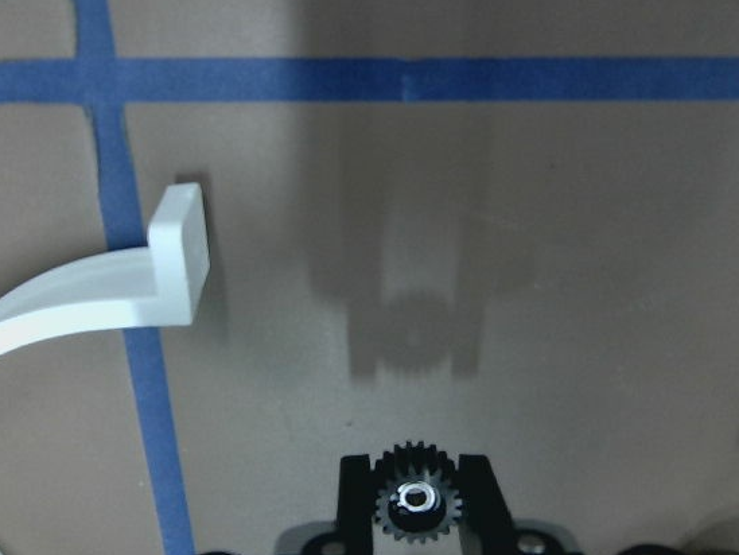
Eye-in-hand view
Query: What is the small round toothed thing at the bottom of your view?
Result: A gear.
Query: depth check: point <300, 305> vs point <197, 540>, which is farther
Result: Point <197, 540>
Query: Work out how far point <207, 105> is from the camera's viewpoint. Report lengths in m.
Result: 0.146 meters
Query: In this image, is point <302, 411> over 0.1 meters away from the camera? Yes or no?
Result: Yes
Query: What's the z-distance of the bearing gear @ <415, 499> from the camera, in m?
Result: 0.140 meters
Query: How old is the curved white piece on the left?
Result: I can't tell its age from this picture.
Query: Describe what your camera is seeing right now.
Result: I see a grayish-brown surface marked with crossing strips of blue tape, a curved white piece with an upright end on the left, and a small dark gear between black gripper parts at the bottom, with shadows cast on the surface.
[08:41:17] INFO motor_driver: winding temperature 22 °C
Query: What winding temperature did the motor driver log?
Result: It logged a winding temperature of 22 °C.
